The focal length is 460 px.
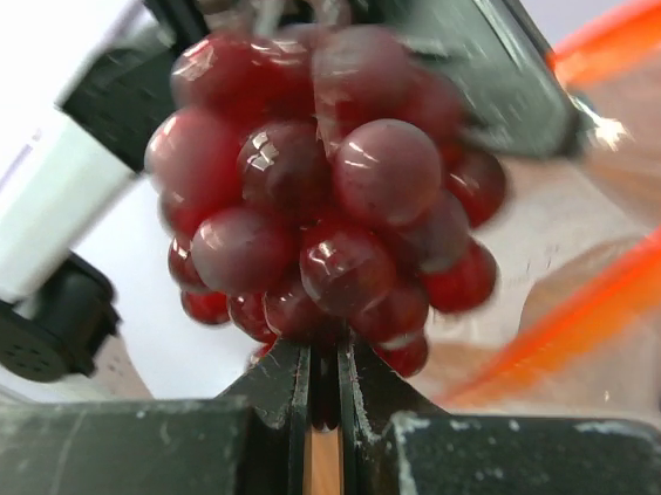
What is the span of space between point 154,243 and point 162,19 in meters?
0.595

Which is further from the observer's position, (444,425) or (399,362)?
(399,362)

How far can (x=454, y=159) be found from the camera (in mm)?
135

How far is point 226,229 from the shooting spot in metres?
0.116

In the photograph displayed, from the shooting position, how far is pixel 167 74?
231 mm

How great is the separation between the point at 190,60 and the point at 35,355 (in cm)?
33.8

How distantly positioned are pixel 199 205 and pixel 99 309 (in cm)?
33.6

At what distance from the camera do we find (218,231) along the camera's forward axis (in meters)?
0.117

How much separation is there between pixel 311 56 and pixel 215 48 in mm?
25

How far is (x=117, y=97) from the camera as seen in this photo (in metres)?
0.241

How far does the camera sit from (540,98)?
105 mm

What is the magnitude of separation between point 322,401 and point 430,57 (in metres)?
0.099

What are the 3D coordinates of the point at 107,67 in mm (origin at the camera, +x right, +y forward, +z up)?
(-112, 233, 91)

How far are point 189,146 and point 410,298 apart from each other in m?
0.071

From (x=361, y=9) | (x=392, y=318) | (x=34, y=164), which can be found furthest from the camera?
(x=34, y=164)

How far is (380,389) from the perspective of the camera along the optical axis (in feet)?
0.273

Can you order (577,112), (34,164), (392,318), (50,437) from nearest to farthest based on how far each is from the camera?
(50,437), (577,112), (392,318), (34,164)

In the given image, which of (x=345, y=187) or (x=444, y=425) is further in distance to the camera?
(x=345, y=187)

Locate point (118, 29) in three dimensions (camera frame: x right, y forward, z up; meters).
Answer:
(-0.277, 0.608, 0.285)

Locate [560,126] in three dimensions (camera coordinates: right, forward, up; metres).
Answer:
(0.051, 0.103, 0.027)

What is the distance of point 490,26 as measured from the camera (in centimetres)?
11.5

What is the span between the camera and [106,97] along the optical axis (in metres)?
0.242
